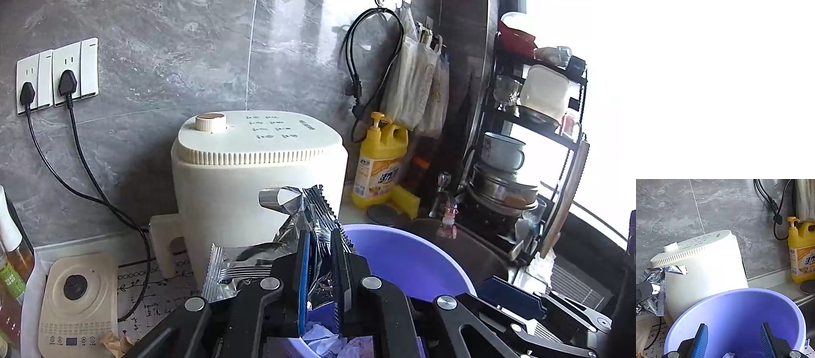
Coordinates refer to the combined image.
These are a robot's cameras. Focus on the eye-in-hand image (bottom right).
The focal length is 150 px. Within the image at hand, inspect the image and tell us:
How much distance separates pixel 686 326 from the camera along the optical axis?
242mm

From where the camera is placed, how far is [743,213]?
0.49 metres

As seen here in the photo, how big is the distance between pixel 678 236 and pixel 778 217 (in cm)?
33.4

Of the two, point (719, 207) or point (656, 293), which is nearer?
point (656, 293)

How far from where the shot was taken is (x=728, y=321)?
291 millimetres

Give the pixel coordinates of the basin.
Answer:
(740, 313)

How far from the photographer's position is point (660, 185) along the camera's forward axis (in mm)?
417

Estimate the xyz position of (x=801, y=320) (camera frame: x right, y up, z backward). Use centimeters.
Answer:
(9.4, -6.2, -16.5)

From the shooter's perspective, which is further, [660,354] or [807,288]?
[807,288]

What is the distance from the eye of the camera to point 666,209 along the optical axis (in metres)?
0.45

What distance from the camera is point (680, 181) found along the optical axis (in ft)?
1.40

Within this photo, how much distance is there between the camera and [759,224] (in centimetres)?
50.8

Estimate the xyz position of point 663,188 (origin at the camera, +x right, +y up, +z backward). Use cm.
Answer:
(-20.1, 26.4, -42.3)

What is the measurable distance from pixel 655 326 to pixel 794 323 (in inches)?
20.35

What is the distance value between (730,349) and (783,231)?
423 millimetres

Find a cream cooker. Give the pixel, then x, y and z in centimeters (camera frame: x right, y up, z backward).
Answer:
(703,270), at (-4.0, -0.3, -27.7)

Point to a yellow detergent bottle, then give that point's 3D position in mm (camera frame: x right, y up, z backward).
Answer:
(807, 253), at (281, 60, -478)

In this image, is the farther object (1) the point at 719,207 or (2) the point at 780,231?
(2) the point at 780,231

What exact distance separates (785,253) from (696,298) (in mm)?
402

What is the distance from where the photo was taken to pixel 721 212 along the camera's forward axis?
480 millimetres

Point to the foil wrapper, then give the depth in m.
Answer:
(658, 287), 0.180 m
